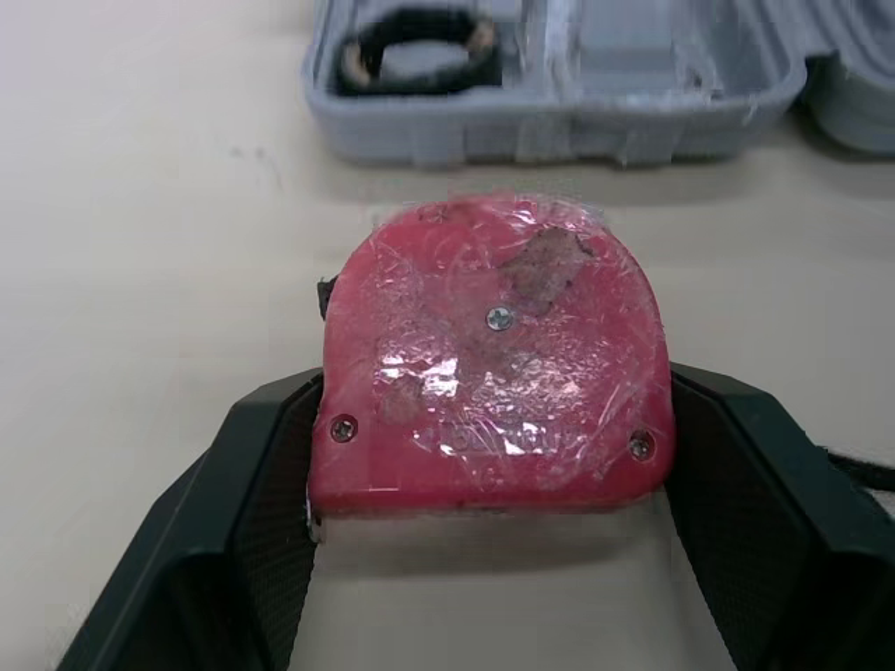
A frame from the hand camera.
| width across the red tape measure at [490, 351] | 55mm |
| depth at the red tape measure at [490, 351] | 87mm |
